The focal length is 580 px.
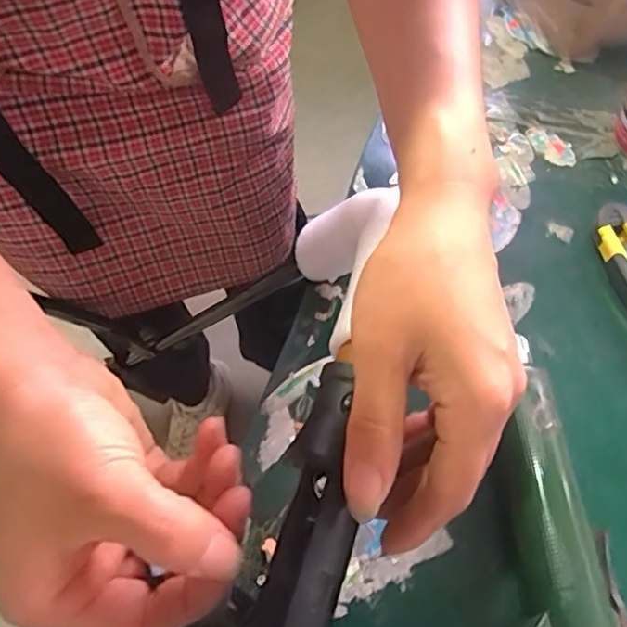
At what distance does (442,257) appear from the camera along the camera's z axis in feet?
0.711

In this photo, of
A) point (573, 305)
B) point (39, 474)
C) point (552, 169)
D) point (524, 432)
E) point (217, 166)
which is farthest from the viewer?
point (217, 166)

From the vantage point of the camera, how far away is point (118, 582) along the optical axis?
0.826ft

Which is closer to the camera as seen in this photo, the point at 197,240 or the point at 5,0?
the point at 5,0

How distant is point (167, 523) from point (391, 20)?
0.230m

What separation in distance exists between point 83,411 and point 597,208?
35.2cm

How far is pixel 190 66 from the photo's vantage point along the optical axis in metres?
0.490

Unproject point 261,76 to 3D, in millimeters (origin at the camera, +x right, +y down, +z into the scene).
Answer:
(-49, -224, 532)

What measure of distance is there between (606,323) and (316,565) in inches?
10.19

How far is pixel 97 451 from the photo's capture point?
22.8 cm

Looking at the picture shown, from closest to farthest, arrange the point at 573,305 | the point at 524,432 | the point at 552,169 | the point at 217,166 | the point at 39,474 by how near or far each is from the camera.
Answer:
1. the point at 39,474
2. the point at 524,432
3. the point at 573,305
4. the point at 552,169
5. the point at 217,166

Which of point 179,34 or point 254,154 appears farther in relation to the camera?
point 254,154

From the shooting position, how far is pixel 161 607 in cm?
25.0

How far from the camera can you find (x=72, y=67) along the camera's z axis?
0.470 m

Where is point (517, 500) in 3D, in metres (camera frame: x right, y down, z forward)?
(0.109, 0.097, 0.315)

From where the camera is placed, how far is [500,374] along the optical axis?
218 mm

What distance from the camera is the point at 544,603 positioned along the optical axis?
0.936 feet

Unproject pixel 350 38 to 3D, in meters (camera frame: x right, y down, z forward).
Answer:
(0.097, -0.761, 1.511)

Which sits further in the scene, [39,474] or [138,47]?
[138,47]

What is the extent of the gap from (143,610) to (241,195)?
0.444 meters

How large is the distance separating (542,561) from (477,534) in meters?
0.043

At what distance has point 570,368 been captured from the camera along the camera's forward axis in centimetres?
36.6

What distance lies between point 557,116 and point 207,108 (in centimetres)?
32.1
